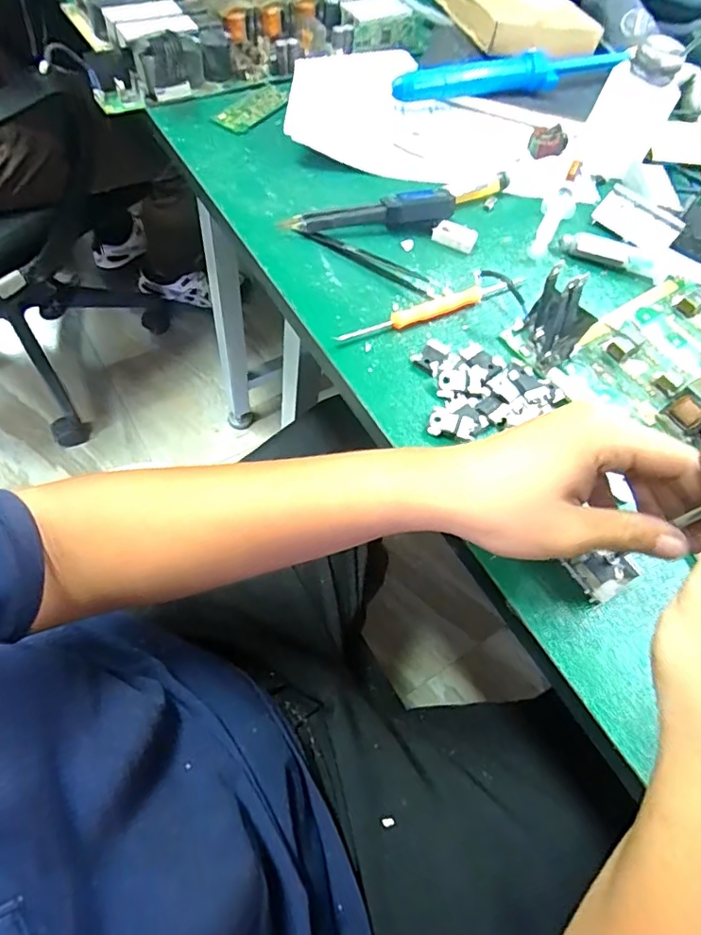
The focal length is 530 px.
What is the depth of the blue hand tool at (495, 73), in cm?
55.7
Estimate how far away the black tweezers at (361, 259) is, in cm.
42.0
